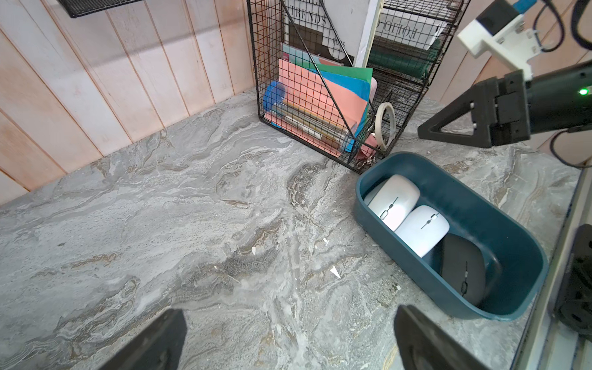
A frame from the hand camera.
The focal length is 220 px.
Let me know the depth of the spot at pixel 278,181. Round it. 44 centimeters
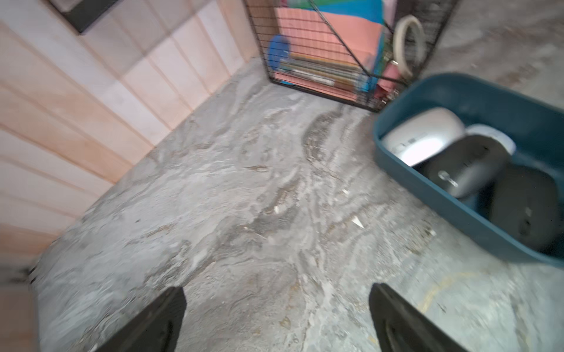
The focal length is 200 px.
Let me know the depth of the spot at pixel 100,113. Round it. 43 centimeters
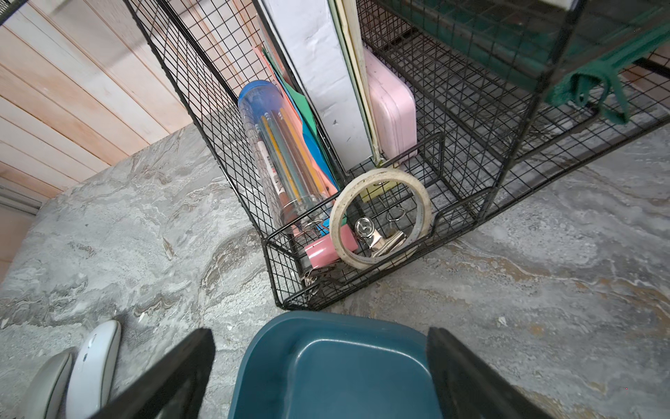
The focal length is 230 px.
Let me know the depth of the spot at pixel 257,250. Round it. 31 centimeters
